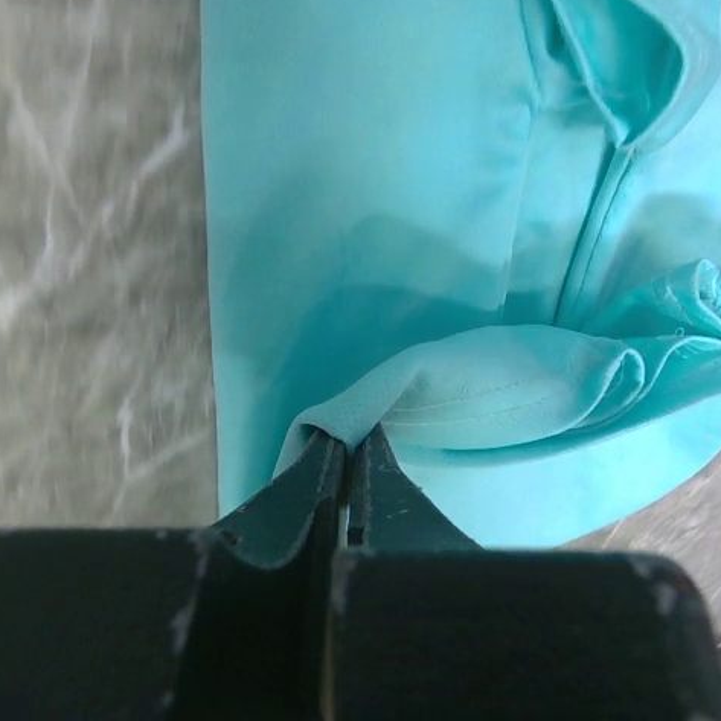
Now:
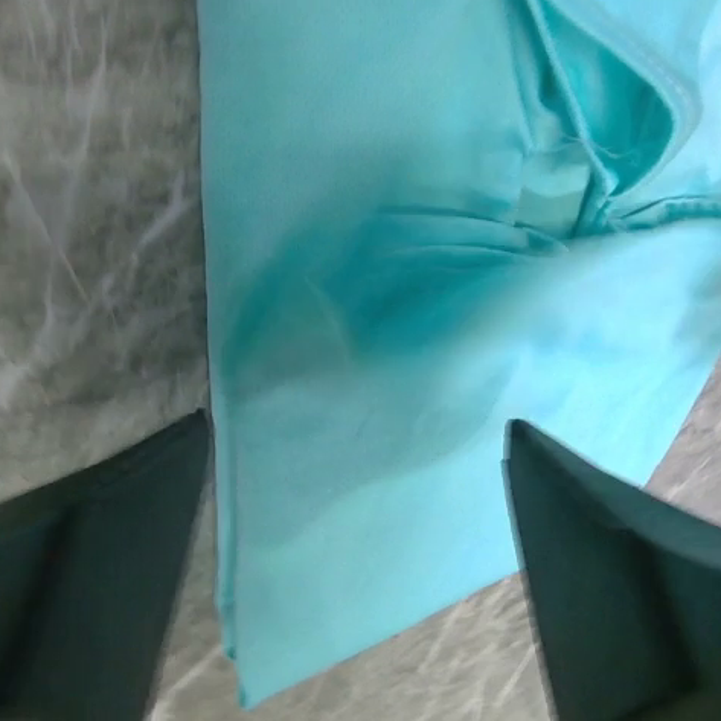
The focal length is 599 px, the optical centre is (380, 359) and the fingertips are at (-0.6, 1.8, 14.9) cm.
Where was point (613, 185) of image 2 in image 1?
[624, 133]
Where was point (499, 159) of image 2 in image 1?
[506, 114]
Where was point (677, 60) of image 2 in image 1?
[698, 12]
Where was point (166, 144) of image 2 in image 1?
[167, 71]
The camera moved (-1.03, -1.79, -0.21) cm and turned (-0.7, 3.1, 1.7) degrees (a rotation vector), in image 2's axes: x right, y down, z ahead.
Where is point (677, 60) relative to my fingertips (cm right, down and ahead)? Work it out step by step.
In image 1: (698, 12)
Lens distortion: small
Corrected for the turn = (698, 12) rotated by (0.7, -3.1, -1.7) degrees = (649, 3)
Disparity in y = 3 - 60 = -57 px
Pixels from centre = 3 - 359 = -356 px
Depth = (focal length * move down - pixels from centre * move ahead) / disparity = (599 * (-1.79) - (-356) * (-0.21)) / (-57) = (-1072.21 - 74.76) / (-57) = -1146.97 / (-57) = 20.1 cm
Right of the camera: about 10.2 cm
Down from the camera: about -10.2 cm
From the fingertips = (right, down, depth) - fingertips = (10.2, -10.2, 20.1) - (-0.6, 1.8, 14.9) = (10.8, -12.0, 5.2) cm
Between the fingers? no
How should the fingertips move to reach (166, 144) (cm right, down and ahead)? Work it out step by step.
In image 1: (167, 71)
Lens distortion: small
Corrected for the turn = (167, 71) rotated by (0.7, -3.1, -1.7) degrees = (119, 63)
Disparity in y = 63 - 144 = -81 px
Pixels from centre = 63 - 359 = -296 px
Depth = (focal length * move down - pixels from centre * move ahead) / disparity = (599 * (-1.79) - (-296) * (-0.21)) / (-81) = (-1072.21 - 62.16) / (-81) = -1134.37 / (-81) = 14.0 cm
Right of the camera = (x - centre x) * depth / focal length = (166 - 380) * 14.0 / 599 = -5.0 cm
Down from the camera = (y - centre y) * depth / focal length = (144 - 359) * 14.0 / 599 = -5.0 cm
From the fingertips = (right, down, depth) - fingertips = (-5.0, -5.0, 14.0) - (-0.6, 1.8, 14.9) = (-4.4, -6.8, -0.9) cm
Between the fingers? no
